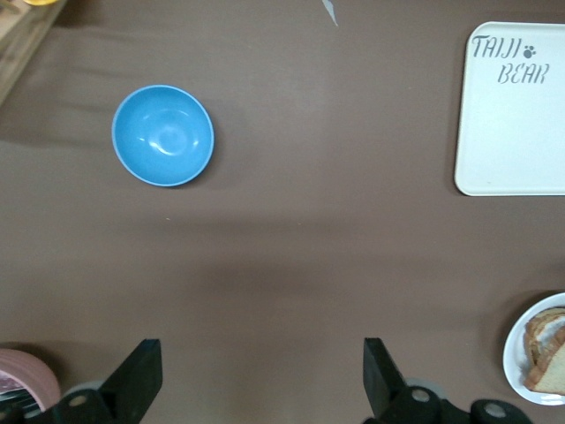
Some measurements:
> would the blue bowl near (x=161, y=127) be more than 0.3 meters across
No.
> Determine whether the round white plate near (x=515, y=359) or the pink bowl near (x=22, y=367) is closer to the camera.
The pink bowl.
